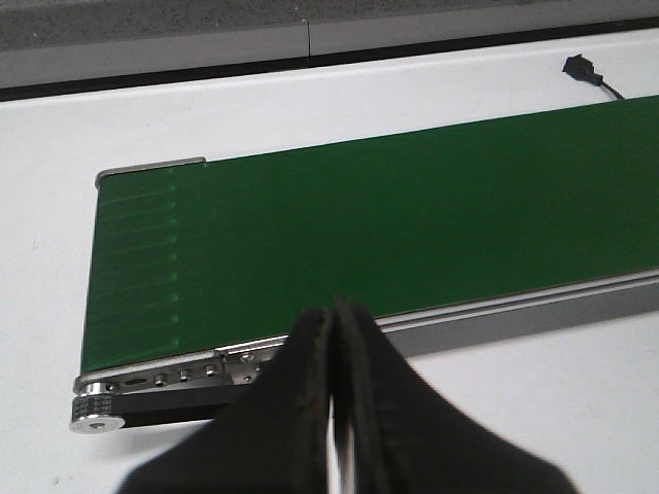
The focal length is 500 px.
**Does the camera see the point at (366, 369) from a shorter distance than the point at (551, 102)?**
yes

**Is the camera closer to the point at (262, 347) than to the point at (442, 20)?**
yes

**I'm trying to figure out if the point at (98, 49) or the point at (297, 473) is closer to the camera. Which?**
the point at (297, 473)

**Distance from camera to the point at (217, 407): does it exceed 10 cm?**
yes

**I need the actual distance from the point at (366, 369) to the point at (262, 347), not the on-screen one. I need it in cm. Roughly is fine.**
approximately 22 cm

